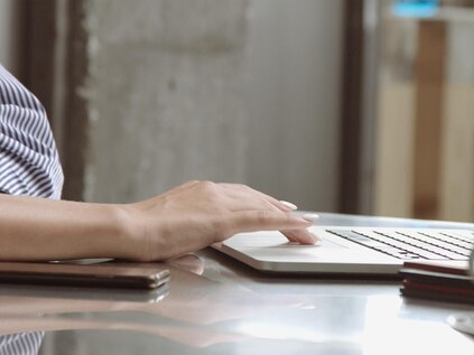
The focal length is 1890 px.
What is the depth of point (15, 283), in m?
1.210
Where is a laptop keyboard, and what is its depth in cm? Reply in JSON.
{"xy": [418, 244], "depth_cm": 140.1}
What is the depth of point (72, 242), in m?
1.268
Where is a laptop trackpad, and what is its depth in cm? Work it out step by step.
Location: (276, 241)
Edge pixels: (228, 240), (347, 248)
Size in the image = √((347 − 228)² + (248 − 240)²) = 119 px
Actual size ≈ 8.9 cm
Distance = focal length × actual size / size in the image = 1890 × 8.9 / 119 = 141.4 cm
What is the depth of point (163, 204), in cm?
133.5
